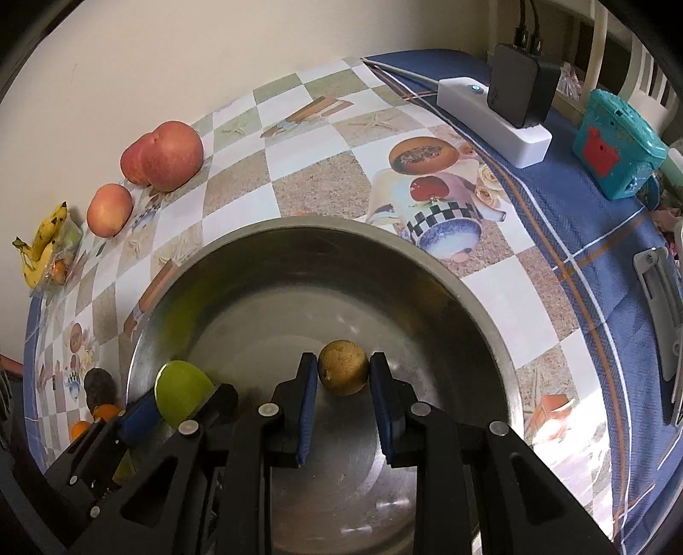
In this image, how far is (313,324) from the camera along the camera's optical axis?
0.491 feet

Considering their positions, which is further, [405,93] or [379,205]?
[405,93]

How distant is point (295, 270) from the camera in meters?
0.154

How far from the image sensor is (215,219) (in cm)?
18.9

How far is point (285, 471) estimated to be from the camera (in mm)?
124

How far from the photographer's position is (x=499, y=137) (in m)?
0.158

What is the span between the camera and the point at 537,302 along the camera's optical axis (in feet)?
0.405

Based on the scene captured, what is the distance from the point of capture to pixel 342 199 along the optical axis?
169 mm

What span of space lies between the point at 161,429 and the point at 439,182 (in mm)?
261

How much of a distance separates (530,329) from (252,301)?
0.170 meters

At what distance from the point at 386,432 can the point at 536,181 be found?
0.207m

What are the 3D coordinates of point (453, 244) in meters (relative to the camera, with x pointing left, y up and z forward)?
(-0.069, 0.030, 0.147)

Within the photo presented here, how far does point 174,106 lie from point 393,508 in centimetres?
51.1

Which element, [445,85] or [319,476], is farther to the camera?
[445,85]

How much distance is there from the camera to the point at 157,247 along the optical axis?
0.660 ft

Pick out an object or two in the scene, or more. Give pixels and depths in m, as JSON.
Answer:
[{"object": "small brown fruit", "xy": [344, 372], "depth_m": 0.114}]

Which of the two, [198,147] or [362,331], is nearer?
[362,331]

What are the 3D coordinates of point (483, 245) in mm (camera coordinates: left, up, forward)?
(-88, 30, 144)
